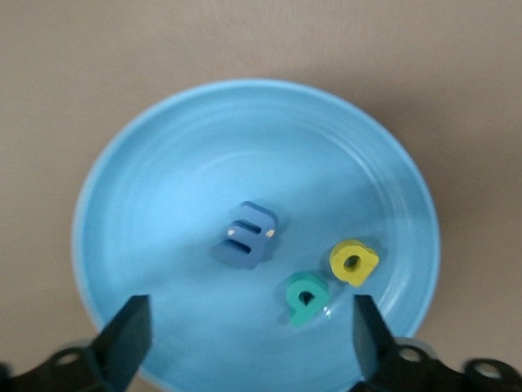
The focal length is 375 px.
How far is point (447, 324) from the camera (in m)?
0.24
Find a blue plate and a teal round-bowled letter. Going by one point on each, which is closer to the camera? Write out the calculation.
Blue plate: pixel (255, 112), depth ≈ 19.7 cm
Teal round-bowled letter: pixel (307, 297), depth ≈ 22.7 cm
Depths: 19.7 < 22.7
Closer: blue plate
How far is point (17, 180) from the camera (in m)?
0.22
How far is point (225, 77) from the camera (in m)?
0.21
